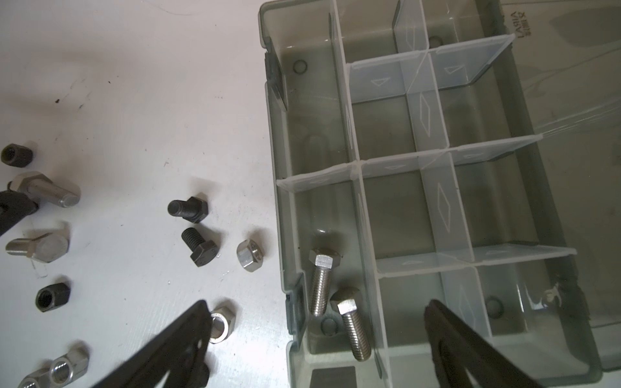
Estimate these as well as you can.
To set a sponge in the same half of the image as the part of the translucent grey plastic organizer case located at (408, 183), should the robot put it in the left or right half?
right
Which of the gripper's sides, right or left, faces away from the silver nut located at (249, 251) from the wrist camera's view?
right
